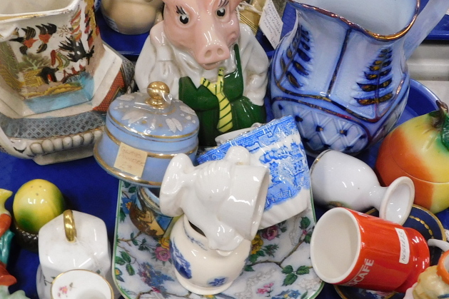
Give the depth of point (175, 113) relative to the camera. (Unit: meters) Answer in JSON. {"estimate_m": 0.604}
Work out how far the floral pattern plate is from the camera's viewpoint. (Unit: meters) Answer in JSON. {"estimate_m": 0.610}
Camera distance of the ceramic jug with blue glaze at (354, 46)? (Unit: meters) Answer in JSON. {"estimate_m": 0.614}
